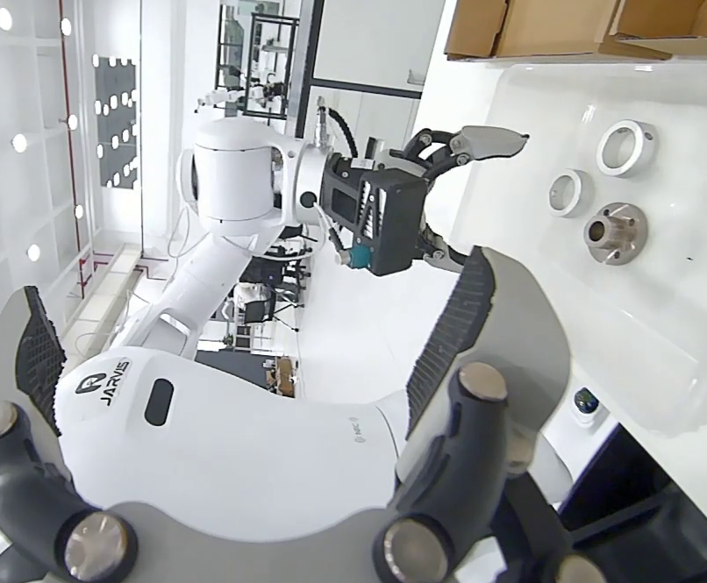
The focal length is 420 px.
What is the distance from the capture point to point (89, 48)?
17.000 ft

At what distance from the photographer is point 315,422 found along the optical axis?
0.501 meters

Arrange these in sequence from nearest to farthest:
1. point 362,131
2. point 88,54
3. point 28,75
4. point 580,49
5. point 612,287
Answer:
point 612,287
point 580,49
point 362,131
point 28,75
point 88,54

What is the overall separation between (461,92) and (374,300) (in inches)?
102.58

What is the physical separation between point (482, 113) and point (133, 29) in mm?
6578

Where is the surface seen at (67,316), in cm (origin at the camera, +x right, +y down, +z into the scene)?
(-450.2, 44.7, 586.7)

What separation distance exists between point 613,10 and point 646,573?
0.824 metres

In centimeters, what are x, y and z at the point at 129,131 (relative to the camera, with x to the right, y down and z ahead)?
(-337.0, -239.3, 564.7)

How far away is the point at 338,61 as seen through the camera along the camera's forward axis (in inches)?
38.84

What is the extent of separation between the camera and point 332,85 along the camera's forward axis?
3.311 feet

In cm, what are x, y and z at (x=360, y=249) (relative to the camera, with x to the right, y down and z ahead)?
(0.1, -2.8, 29.7)

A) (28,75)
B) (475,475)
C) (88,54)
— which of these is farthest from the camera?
(88,54)

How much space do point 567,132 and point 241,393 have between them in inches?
18.64

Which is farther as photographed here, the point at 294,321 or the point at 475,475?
the point at 294,321

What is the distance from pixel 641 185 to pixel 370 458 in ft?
1.194

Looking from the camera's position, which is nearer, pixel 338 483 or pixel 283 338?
pixel 338 483

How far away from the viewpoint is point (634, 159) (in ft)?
1.292

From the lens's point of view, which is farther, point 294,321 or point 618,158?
point 294,321

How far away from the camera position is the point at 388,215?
273mm

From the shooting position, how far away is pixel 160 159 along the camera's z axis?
19.541 feet

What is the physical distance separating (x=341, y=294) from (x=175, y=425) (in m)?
3.658

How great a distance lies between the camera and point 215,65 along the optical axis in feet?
18.288

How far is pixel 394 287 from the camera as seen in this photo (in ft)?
9.746
